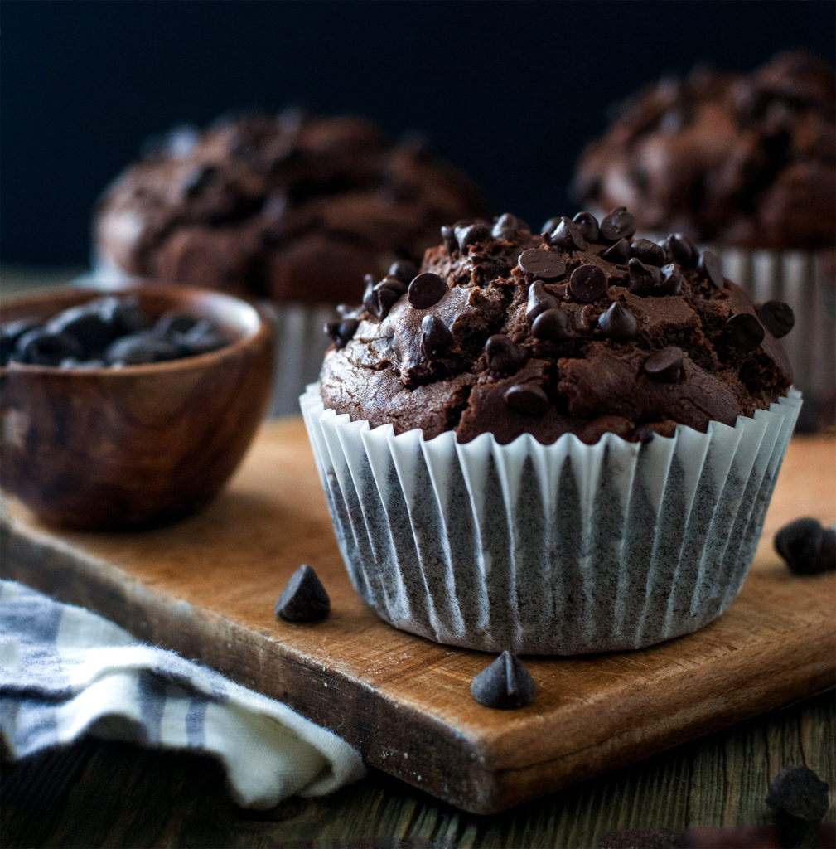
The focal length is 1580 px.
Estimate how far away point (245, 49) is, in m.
0.462
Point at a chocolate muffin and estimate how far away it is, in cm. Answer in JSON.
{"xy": [553, 435], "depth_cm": 20.5}
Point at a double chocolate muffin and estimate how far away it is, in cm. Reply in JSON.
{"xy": [558, 337], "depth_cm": 20.8}
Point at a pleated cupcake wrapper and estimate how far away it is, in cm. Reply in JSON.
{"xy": [548, 527], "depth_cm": 20.8}
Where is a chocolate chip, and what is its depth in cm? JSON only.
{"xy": [141, 350], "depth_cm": 26.5}
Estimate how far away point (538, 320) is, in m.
0.208
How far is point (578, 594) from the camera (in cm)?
21.3
